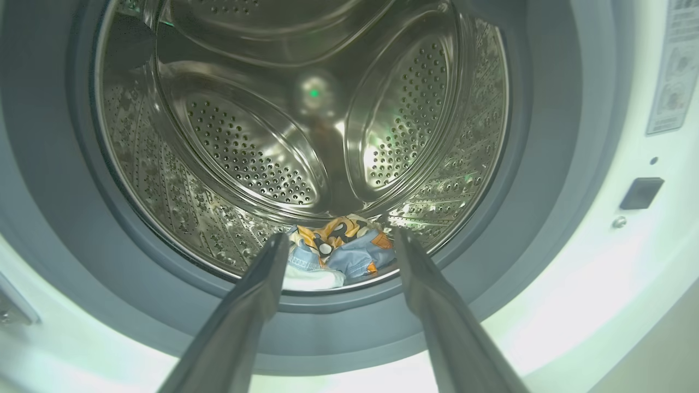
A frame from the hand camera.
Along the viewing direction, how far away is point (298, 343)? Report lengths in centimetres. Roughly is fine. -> The depth is 23 cm.
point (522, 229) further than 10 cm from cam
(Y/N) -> Y.
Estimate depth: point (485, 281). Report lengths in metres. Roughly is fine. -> 0.21 m or so.
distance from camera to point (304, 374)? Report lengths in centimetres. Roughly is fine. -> It's about 22 cm away.
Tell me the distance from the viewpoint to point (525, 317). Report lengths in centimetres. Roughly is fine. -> Approximately 22 cm.
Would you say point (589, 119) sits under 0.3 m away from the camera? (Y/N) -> Y.
